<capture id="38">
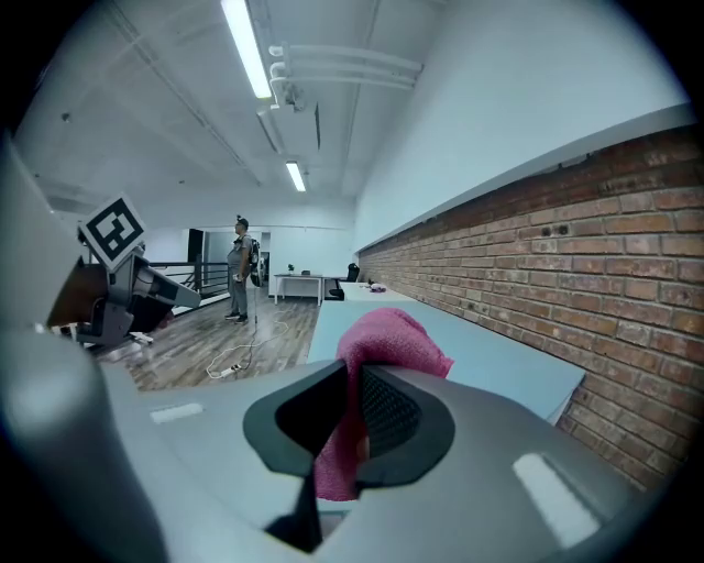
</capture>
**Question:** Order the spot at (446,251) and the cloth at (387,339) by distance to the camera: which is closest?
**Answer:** The cloth at (387,339)

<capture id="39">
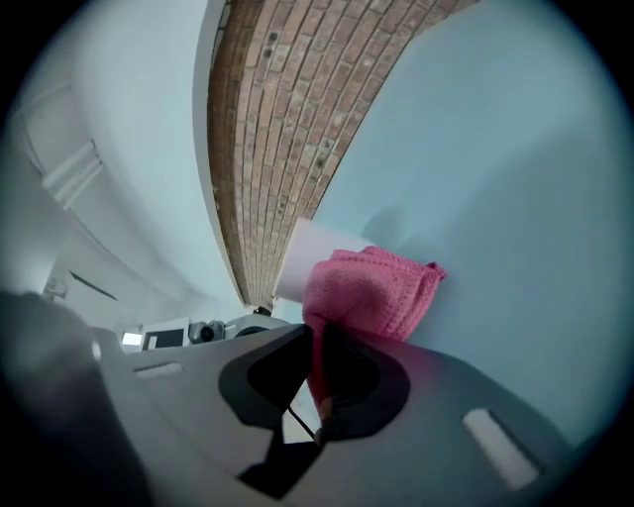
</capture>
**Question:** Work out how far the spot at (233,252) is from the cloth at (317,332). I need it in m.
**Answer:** Around 1.55 metres

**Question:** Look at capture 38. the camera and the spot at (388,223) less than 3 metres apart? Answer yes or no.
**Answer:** Yes

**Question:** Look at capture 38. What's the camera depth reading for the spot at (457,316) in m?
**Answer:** Around 0.88 metres

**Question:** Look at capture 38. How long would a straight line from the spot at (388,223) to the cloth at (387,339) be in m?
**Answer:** Around 1.77 metres

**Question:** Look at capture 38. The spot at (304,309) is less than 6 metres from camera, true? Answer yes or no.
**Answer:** Yes

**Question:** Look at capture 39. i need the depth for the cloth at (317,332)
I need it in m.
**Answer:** Around 0.10 metres

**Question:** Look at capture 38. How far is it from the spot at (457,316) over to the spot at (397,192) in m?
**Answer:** Around 1.22 metres

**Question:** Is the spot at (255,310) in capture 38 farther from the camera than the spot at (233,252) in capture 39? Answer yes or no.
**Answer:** Yes

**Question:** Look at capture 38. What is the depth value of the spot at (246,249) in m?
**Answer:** Around 2.25 metres

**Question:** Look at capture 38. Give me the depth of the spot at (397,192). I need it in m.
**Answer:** Around 1.47 metres

